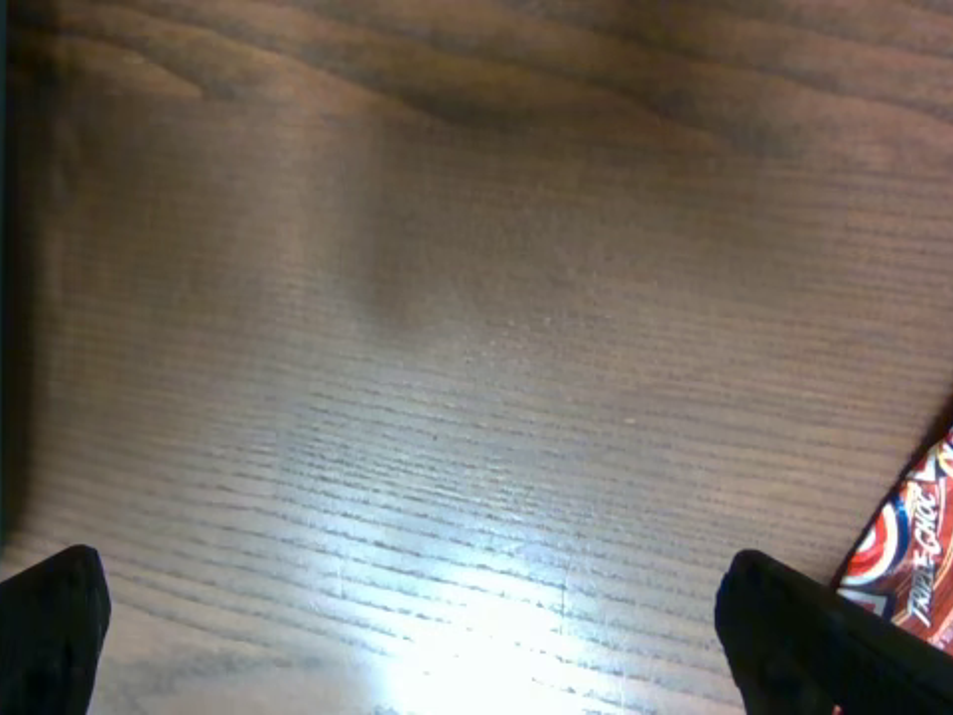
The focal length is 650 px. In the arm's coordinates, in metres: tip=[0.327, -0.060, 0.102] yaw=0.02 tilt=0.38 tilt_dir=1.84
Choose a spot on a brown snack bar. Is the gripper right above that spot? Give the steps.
Brown snack bar: pixel (940, 569)
Spot straight below the gripper: (440, 433)
Gap right in the picture ≈ 0.150 m
Gap up in the picture ≈ -0.036 m
Picture right, in the arm's axes = (cos(yaw), sin(yaw)) = (cos(0.02), sin(0.02)) = (1.000, 0.020)
Picture up, in the arm's axes = (-sin(yaw), cos(yaw)) = (-0.020, 1.000)
Move = gap right * picture right + gap up * picture up = 0.150 * (1.000, 0.020) + (-0.036) * (-0.020, 1.000) = (0.151, -0.033) m
New position = tip + move = (0.327, -0.060) + (0.151, -0.033) = (0.478, -0.093) m
Length of the move = sqrt(0.151^2 + (-0.033)^2) = 0.155 m
Lined up (within 0.02 m)? 0.155 >= 0.02, so no
